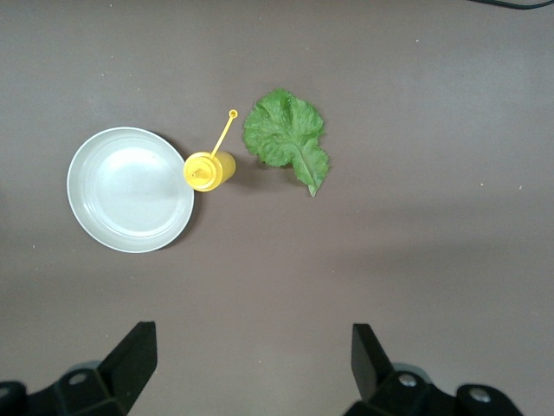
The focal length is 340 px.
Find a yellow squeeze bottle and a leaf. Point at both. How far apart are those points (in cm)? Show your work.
Yellow squeeze bottle: pixel (206, 171), depth ≈ 39.5 cm
Leaf: pixel (283, 125), depth ≈ 51.1 cm
Difference across the image ≈ 12.4 cm
Depth difference = 51.1 - 39.5 = 11.6 cm
Total distance = sqrt(difference across the image^2 + depth difference^2) = sqrt(12.4^2 + 11.6^2) = 17.0 cm
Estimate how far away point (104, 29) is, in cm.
50.2
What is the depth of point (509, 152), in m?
0.535
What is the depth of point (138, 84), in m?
0.517
